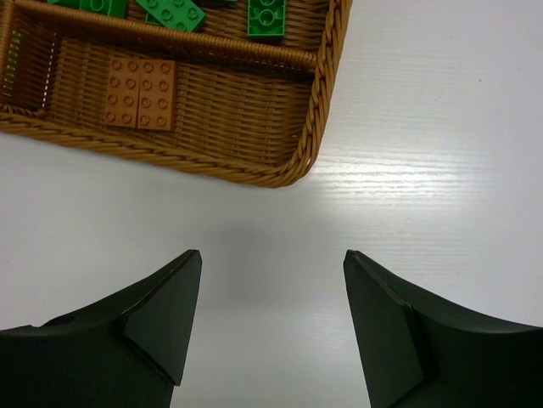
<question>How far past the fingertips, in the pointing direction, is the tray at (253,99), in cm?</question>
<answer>19.7</answer>
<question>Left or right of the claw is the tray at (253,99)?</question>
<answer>left</answer>
